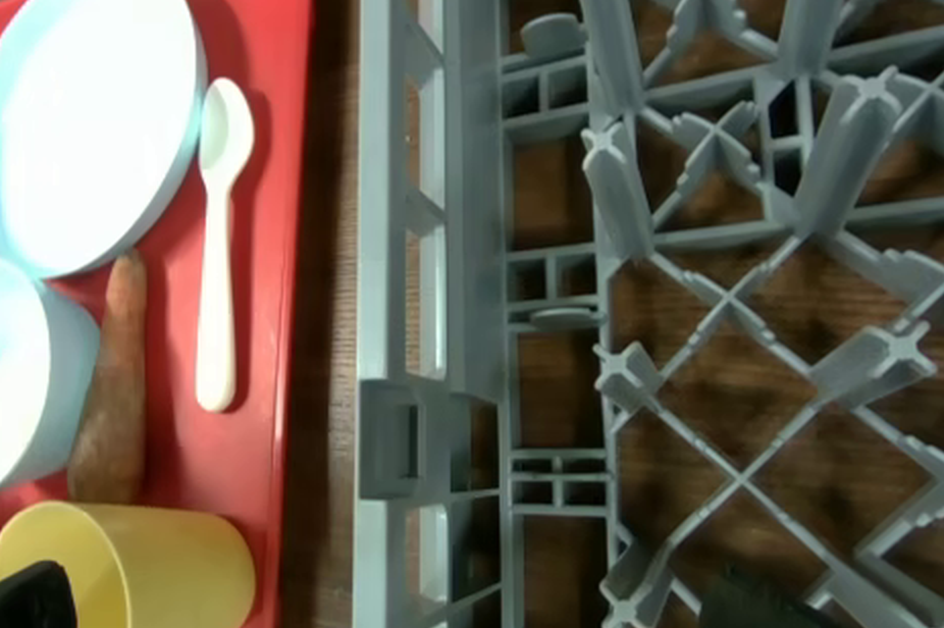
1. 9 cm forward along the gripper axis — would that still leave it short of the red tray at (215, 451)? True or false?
True
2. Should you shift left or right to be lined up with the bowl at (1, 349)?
From what I can see, left.
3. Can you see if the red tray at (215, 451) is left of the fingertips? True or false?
True
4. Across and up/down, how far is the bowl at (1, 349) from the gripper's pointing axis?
The gripper should go 21.6 cm left and 7.8 cm down.
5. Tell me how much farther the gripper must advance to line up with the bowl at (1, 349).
Estimated 26.0 cm.
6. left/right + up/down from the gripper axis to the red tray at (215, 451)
Shift 8.0 cm left and 9.6 cm down.
